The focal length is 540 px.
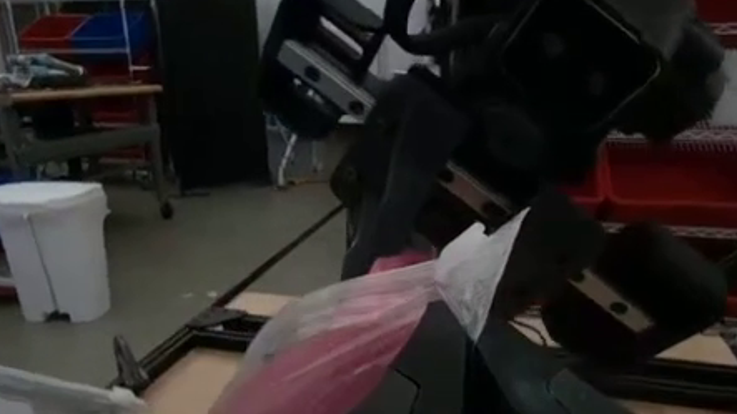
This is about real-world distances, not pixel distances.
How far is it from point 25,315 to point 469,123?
2929 mm

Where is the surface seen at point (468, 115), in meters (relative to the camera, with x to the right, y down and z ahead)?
(0.034, -0.031, 0.183)

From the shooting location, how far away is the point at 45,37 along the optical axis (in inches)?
180.74

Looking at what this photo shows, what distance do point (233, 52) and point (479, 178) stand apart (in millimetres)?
4758

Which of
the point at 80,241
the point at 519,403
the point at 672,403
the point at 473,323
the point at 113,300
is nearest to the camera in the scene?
the point at 519,403

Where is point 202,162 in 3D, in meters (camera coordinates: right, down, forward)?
(-1.362, -0.365, 4.589)

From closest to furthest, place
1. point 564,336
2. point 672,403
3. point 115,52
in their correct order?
point 564,336, point 672,403, point 115,52

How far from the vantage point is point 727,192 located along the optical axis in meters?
1.83

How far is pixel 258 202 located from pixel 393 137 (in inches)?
173.20

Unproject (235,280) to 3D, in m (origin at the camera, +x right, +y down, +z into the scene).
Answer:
(-0.715, 0.400, 2.971)

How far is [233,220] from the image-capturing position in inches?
158.72

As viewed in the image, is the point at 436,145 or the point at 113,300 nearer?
the point at 436,145

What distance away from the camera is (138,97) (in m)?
3.95

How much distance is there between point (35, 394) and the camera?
0.41 meters

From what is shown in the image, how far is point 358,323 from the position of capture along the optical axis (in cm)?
12.1

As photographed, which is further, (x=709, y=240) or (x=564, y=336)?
(x=709, y=240)

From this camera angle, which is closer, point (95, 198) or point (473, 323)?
point (473, 323)

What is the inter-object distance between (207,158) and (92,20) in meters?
1.40

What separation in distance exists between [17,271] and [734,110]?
10.281 ft

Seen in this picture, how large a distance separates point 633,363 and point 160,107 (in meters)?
4.52

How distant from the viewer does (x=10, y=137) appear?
305.5 centimetres

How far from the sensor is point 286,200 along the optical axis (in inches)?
178.61

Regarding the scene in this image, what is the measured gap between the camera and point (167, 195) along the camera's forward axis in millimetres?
4127
